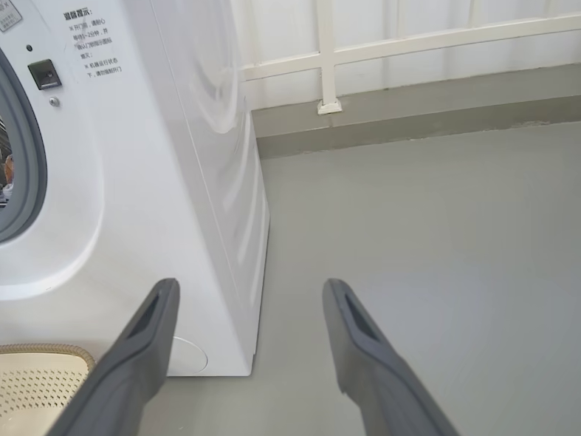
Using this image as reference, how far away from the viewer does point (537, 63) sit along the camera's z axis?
3.824 ft

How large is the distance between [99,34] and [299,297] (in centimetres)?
52.4

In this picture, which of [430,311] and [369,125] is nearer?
[430,311]

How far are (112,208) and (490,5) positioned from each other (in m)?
1.113

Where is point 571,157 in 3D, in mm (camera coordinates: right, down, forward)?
(651, -142, 926)

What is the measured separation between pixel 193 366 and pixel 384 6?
0.985 m

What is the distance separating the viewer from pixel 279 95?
1.122m

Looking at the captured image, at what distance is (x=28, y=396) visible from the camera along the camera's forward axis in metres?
0.496

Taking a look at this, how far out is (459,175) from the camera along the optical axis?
3.063ft

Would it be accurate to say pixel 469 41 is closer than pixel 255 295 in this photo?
No

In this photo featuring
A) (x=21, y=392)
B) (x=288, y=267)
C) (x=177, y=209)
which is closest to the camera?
(x=177, y=209)

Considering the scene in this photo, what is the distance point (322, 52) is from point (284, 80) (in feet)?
0.463

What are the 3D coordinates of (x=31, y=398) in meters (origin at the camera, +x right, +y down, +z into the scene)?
(-0.400, 0.282, 0.497)

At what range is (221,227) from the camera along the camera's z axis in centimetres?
41.8

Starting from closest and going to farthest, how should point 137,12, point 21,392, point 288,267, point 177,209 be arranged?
point 137,12 < point 177,209 < point 21,392 < point 288,267

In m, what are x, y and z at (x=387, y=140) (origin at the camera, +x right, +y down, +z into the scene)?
(0.274, -0.224, 1.098)

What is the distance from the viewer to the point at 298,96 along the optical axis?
1.126m

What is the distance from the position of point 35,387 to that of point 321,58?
3.220 ft

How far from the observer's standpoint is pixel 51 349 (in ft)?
1.481

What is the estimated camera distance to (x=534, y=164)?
0.922m

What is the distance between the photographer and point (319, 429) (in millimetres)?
467

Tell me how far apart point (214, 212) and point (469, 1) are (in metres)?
0.986

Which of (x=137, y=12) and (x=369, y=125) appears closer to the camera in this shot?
(x=137, y=12)
